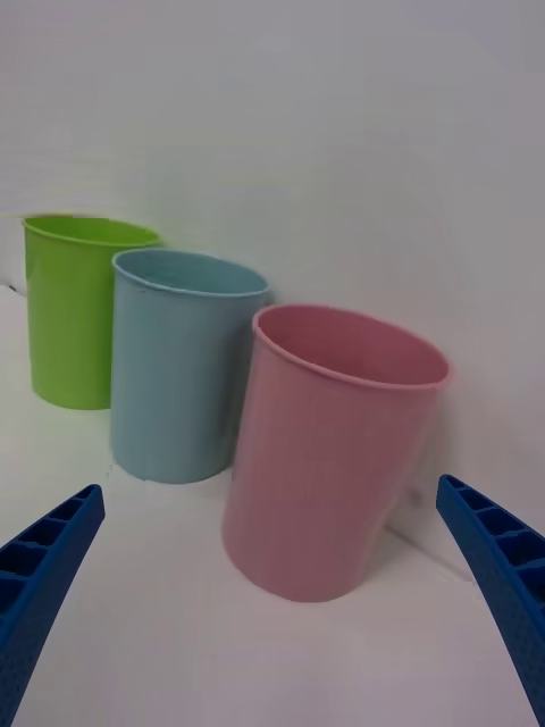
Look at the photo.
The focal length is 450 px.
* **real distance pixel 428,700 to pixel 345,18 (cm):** 57
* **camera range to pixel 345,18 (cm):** 40
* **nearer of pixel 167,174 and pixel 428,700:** pixel 428,700
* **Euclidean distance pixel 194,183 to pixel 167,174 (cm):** 5
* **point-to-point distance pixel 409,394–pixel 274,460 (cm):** 11
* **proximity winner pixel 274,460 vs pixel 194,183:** pixel 274,460
